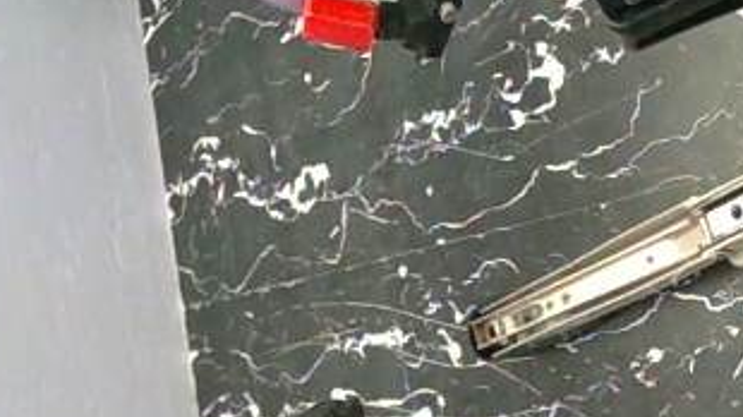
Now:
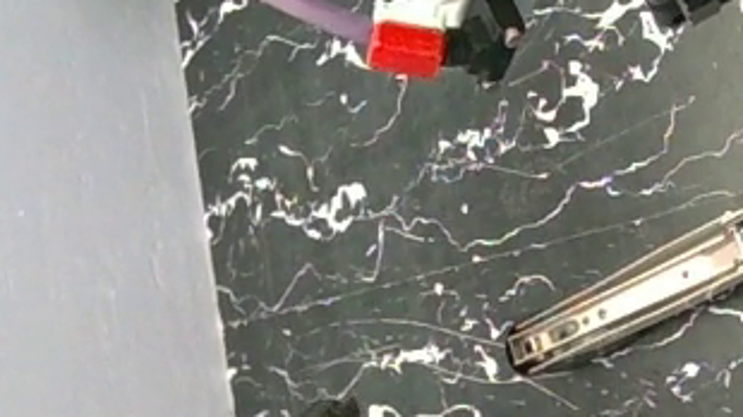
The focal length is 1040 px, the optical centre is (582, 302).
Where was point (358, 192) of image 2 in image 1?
[322, 173]
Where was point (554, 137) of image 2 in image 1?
[520, 119]
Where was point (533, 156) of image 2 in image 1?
[498, 138]
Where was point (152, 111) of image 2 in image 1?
[112, 88]
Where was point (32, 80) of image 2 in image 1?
out of view
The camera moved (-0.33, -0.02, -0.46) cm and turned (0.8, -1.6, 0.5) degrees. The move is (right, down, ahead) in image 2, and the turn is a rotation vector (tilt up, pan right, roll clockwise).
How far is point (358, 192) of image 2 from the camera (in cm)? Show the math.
Match in image 1: (322, 173)
Lens distortion: small
Without the rotation = (322, 173) rotated by (-0.8, 1.6, -0.5) degrees = (352, 191)
Shift in x = 352 - 358 = -6 px, too small to triangulate
Depth ~ 60.5 cm
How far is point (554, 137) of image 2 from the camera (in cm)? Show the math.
Match in image 1: (520, 119)
Lens distortion: small
Without the rotation = (520, 119) rotated by (-0.8, 1.6, -0.5) degrees = (548, 135)
Shift in x = 548 - 554 = -6 px, too small to triangulate
Depth ~ 49.0 cm
